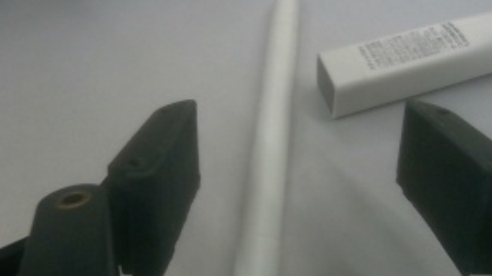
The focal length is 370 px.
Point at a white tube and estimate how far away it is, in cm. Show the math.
Pixel: (378, 71)
Opposite edges: (431, 26), (447, 84)
Size in the image = sqrt((447 - 431)**2 + (84 - 26)**2) = 60 px
Physical size ~ 2.3 cm
Distance = focal length * physical size / size in the image = 370 * 2.3 / 60 = 14.2 cm
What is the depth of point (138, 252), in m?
0.07
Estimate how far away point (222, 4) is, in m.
0.19
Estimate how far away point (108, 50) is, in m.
0.17
